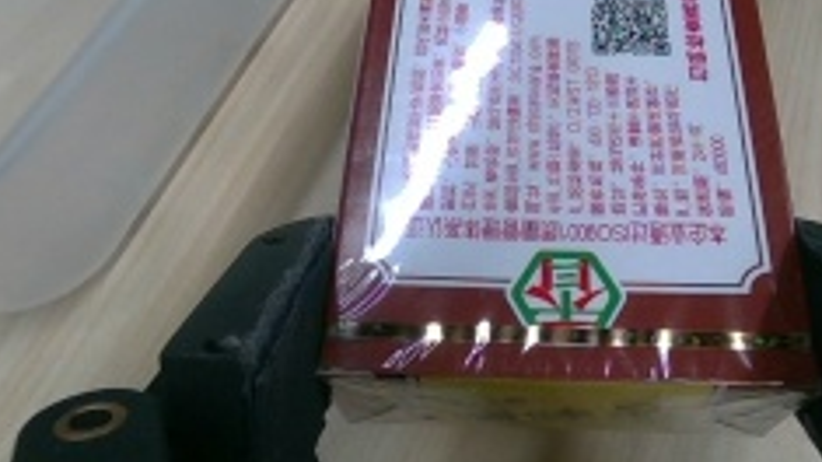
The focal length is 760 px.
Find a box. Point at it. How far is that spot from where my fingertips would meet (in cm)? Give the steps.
Where the fingertips would meet: at (554, 274), depth ≈ 11.4 cm
Box: at (561, 103), depth ≈ 9.8 cm
Forward = object depth - fingertip depth = 9.8 - 11.4 = -1.6 cm
Right of the fingertips ≈ 0.0 cm
Down from the fingertips ≈ -2.3 cm
Straight-line distance = √(forward² + right² + down²) = √((-1.6)² + 0.0² + (-2.3)²) = 2.8 cm
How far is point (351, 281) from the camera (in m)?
0.09
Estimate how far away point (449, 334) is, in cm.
8.6
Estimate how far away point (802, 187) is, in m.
0.17
